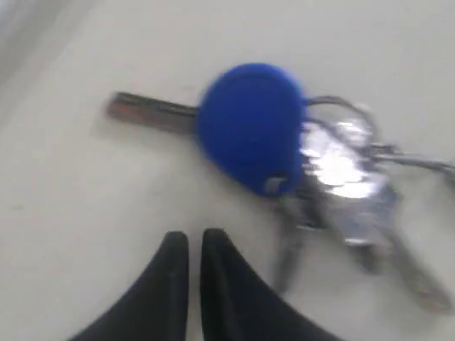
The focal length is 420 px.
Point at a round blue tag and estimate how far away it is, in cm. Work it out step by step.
Location: (250, 129)
Opposite edges: (194, 125), (300, 132)
Apparent size = √((300 - 194)² + (132 - 125)²) = 106 px
Actual size ≈ 3.1 cm
Depth = focal length · actual size / apparent size = 420 · 3.1 / 106 = 12.3 cm
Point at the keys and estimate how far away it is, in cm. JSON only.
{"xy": [340, 183], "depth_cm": 12.0}
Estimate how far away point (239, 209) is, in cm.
12.6
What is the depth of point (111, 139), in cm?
13.4
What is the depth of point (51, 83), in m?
0.139
